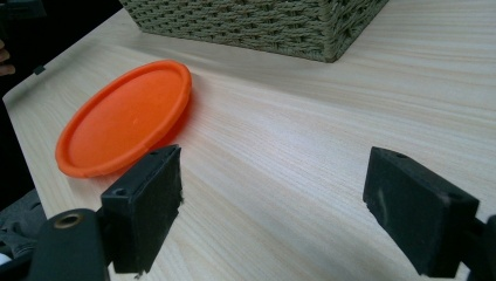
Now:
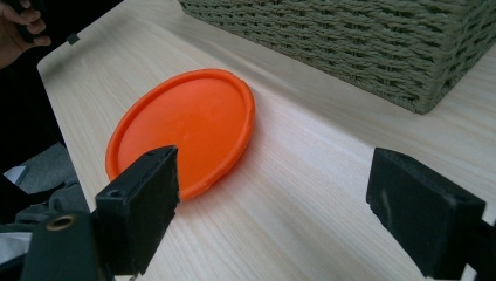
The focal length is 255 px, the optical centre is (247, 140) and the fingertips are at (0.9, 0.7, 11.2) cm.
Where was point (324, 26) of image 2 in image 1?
[241, 3]
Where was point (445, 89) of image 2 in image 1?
[347, 40]
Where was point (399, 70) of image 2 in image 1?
[303, 25]
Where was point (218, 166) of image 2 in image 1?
[154, 131]
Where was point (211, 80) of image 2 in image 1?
[157, 71]
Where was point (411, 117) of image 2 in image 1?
[324, 66]
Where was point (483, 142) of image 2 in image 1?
[379, 71]
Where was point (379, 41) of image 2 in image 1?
[280, 2]
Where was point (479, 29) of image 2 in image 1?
out of view
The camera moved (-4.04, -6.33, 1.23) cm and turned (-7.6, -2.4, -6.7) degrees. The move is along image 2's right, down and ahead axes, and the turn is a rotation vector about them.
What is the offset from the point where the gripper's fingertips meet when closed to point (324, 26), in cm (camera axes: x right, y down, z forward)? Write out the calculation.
In image 1: (241, 3)
Lens distortion: small
Corrected for the turn = (241, 3) rotated by (7.6, 2.4, 6.7) degrees = (271, -43)
Parallax in y = -43 - 26 = -69 px
Pixels from centre = -43 - 140 = -183 px
Depth = (focal length · move down - pixels from centre · move ahead) / parallax = (255 · (-6.33) - (-183) · 1.23) / (-69) = (-1614.15 - (-225.09)) / (-69) = -1389.06 / (-69) = 20.1 cm
Right of the camera = (x - centre x) · depth / focal length = (324 - 247) · 20.1 / 255 = 6.1 cm
Down from the camera = (y - centre y) · depth / focal length = (26 - 140) · 20.1 / 255 = -9.0 cm
From the fingertips = (right, down, depth) - fingertips = (6.1, -9.0, 20.1) - (0.9, 0.7, 11.2) = (5.2, -9.7, 8.9) cm
Between the fingers? no
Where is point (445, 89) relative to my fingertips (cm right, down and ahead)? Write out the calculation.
In image 1: (347, 40)
Lens distortion: small
Corrected for the turn = (347, 40) rotated by (7.6, 2.4, 6.7) degrees = (380, 11)
Parallax in y = 11 - 89 = -78 px
Pixels from centre = 11 - 140 = -129 px
Depth = (focal length · move down - pixels from centre · move ahead) / parallax = (255 · (-6.33) - (-129) · 1.23) / (-78) = (-1614.15 - (-158.67)) / (-78) = -1455.48 / (-78) = 18.7 cm
Right of the camera ≈ 14.7 cm
Down from the camera ≈ -3.7 cm
From the fingertips = (right, down, depth) - fingertips = (14.7, -3.7, 18.7) - (0.9, 0.7, 11.2) = (13.8, -4.4, 7.5) cm
Between the fingers? no
